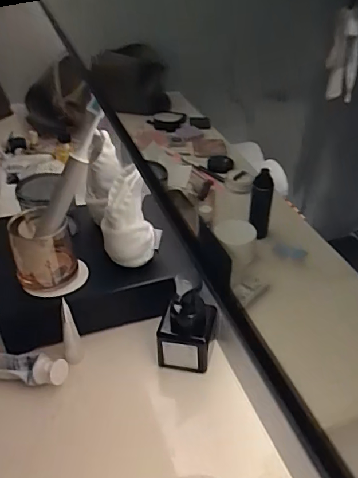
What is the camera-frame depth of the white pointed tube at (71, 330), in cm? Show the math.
Edges: (64, 298), (70, 363)
True size parallel to the image plane ≈ 8.4 cm
Apparent size = √((70 - 64)² + (363 - 298)²) = 65 px
Focal length ≈ 440 px
Depth = focal length · true size / apparent size = 440 · 8.4 / 65 = 56.9 cm
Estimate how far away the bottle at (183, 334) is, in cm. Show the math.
Edges: (200, 283), (185, 371)
True size parallel to the image plane ≈ 11.3 cm
Apparent size = √((200 - 185)² + (371 - 283)²) = 89 px
Depth = focal length · true size / apparent size = 440 · 11.3 / 89 = 55.9 cm
